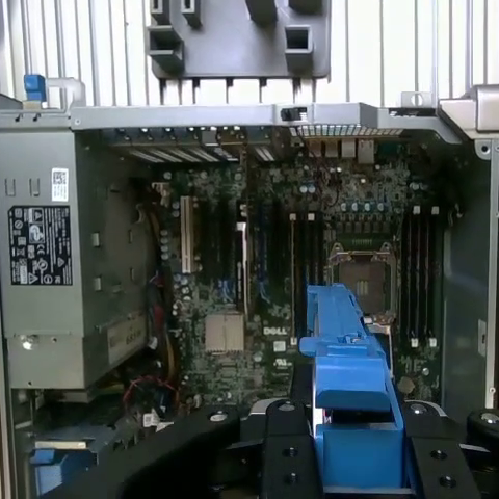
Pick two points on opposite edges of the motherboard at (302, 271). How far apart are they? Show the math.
Actual span ≈ 31.8 cm
Endpoints: (155, 276), (439, 267)
Apparent span = √((439 − 155)² + (276 − 267)²) = 284 px
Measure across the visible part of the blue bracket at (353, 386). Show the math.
Actual span ≈ 2.2 cm
Endpoints: (315, 393), (391, 380)
Apparent span = √((391 − 315)² + (393 − 380)²) = 77 px
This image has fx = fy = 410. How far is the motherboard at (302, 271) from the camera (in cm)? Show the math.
Distance from the camera = focal length × actual span / apparent span = 410 × 31.8 / 284 = 45.9 cm
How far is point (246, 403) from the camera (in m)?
0.490
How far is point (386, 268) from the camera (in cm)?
46.9
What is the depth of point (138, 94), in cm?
47.8
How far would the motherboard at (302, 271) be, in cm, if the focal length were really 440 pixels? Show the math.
Distance from the camera = focal length × actual span / apparent span = 440 × 31.8 / 284 = 49.3 cm
